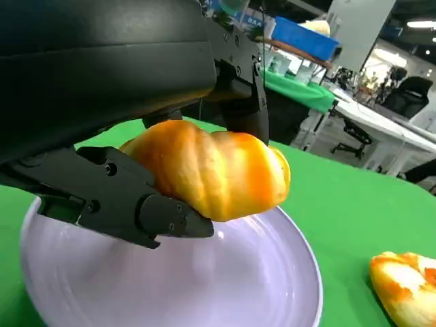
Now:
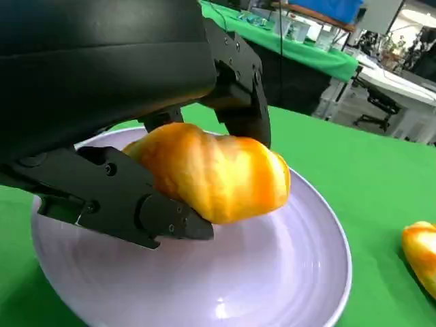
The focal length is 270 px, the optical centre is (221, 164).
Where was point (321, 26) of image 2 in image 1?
[301, 60]
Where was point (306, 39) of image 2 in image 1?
[287, 72]
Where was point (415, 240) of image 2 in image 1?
[381, 269]
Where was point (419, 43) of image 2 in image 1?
[390, 80]
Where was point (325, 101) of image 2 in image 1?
[304, 130]
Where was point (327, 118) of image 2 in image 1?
[305, 147]
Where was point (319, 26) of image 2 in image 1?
[299, 60]
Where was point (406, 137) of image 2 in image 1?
[379, 167]
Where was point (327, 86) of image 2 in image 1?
[306, 117]
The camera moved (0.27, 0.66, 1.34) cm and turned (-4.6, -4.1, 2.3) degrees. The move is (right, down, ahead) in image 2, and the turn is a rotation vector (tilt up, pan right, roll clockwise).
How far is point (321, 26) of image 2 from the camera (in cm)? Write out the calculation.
In image 1: (301, 60)
Lens distortion: small
Without the rotation = (301, 60) rotated by (4.6, 4.1, -2.3) degrees = (321, 28)
Parallax in y = 28 - 26 = 2 px, too small to triangulate
Estimated depth ≈ 88.9 cm
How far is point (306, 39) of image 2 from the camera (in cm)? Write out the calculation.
In image 1: (287, 72)
Lens distortion: small
Without the rotation = (287, 72) rotated by (4.6, 4.1, -2.3) degrees = (306, 42)
Parallax in y = 42 - 39 = 3 px, too small to triangulate
Estimated depth ≈ 88.6 cm
